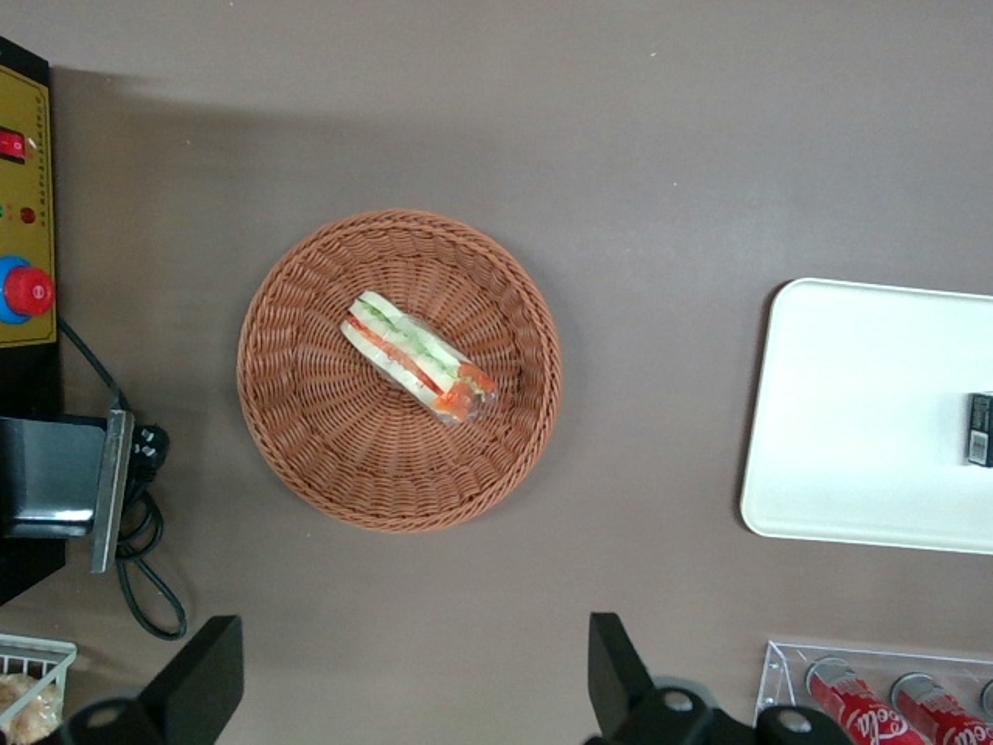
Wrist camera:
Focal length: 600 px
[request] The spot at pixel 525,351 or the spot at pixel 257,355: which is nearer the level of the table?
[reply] the spot at pixel 525,351
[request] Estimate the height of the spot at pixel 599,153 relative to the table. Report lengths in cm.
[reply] about 0 cm
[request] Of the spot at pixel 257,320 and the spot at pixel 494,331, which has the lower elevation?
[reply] the spot at pixel 494,331
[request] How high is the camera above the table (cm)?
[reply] about 60 cm
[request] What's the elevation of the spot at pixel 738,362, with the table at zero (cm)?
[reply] about 0 cm
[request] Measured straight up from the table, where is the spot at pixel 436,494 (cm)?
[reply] about 3 cm
